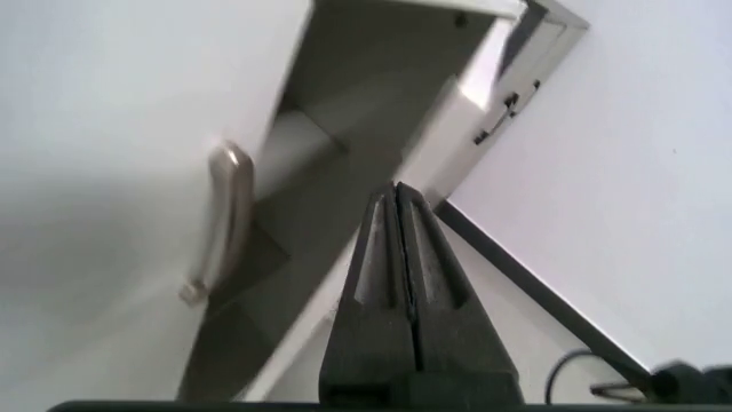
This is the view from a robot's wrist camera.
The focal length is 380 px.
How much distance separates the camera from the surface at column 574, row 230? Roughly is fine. 103 cm
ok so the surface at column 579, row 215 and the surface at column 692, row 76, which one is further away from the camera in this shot the surface at column 579, row 215
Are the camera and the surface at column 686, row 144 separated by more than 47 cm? yes
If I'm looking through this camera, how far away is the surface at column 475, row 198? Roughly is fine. 115 cm
